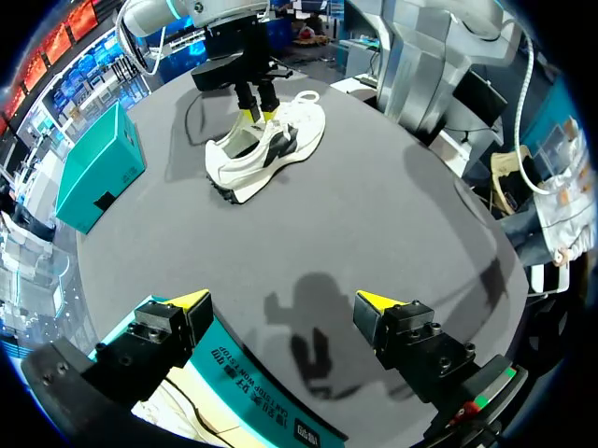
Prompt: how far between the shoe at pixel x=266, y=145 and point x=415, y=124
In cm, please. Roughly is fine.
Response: 75

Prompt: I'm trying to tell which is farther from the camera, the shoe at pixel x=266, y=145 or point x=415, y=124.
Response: point x=415, y=124

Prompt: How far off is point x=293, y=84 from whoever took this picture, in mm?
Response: 527

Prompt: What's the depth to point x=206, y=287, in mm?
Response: 300

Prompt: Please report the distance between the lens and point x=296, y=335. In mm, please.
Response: 268

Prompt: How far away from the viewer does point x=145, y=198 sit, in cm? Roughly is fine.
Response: 38

